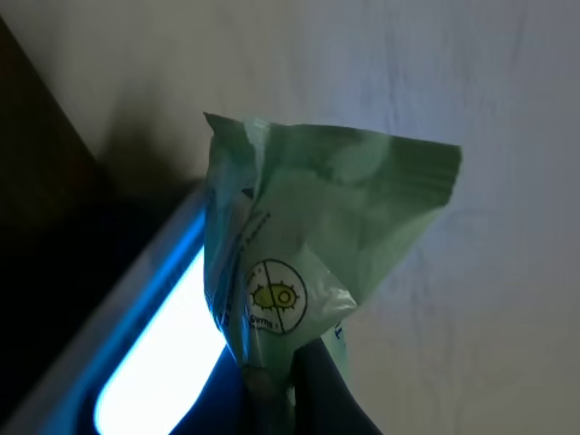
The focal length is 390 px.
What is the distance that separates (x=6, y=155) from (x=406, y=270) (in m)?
0.190

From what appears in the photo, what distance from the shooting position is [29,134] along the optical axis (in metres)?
0.152

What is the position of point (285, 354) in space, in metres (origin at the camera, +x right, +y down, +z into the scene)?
(-0.001, 0.024, 0.070)

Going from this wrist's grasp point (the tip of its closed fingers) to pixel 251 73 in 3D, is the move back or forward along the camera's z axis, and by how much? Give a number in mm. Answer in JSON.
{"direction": "forward", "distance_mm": 59}

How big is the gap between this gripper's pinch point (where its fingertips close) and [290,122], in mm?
102

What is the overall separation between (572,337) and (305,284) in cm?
22.6

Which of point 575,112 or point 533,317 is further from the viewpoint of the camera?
point 533,317

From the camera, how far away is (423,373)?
275 millimetres

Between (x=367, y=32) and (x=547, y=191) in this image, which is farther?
(x=547, y=191)

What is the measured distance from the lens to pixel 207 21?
0.142 meters

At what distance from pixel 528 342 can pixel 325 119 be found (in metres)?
0.183

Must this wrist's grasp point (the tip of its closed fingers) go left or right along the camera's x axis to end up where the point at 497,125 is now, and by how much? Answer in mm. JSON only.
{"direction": "right", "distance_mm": 85}

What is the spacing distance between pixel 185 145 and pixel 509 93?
5.25 inches

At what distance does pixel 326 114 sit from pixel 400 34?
3.9 cm

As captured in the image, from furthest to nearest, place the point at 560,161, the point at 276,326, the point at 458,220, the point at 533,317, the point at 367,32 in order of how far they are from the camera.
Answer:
the point at 533,317 > the point at 458,220 > the point at 560,161 > the point at 367,32 > the point at 276,326

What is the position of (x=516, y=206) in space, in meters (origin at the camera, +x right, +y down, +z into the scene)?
(0.099, -0.005, 0.177)

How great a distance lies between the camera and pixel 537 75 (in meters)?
0.141

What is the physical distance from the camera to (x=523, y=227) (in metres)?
0.184

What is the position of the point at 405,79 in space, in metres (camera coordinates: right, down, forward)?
(0.043, -0.051, 0.148)

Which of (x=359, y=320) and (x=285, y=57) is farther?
(x=359, y=320)

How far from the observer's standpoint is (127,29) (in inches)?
5.82

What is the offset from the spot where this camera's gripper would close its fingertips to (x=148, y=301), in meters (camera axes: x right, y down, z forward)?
(-0.029, -0.014, 0.001)

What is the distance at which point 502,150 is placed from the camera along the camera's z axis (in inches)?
6.35

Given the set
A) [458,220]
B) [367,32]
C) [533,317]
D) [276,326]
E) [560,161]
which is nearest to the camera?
[276,326]

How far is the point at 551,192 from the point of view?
170 mm

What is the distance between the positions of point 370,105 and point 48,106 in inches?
5.34

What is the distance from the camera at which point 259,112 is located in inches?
6.45
